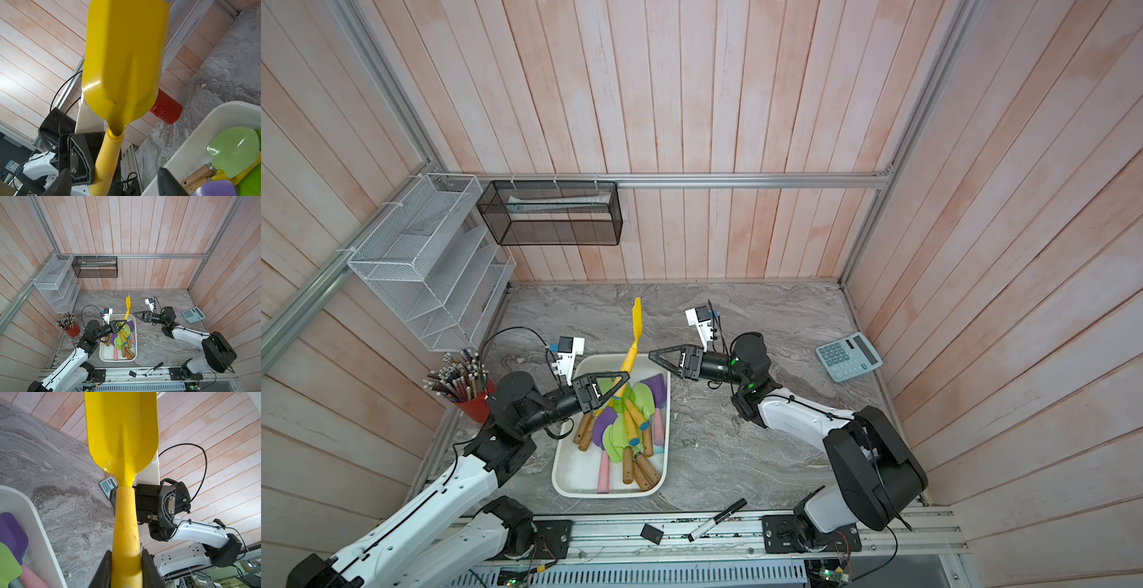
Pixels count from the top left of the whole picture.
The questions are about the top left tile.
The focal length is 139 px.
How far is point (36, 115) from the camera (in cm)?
70.2
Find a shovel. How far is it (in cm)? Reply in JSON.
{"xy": [125, 49], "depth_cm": 9.4}
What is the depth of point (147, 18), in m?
0.094
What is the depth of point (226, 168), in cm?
27.5
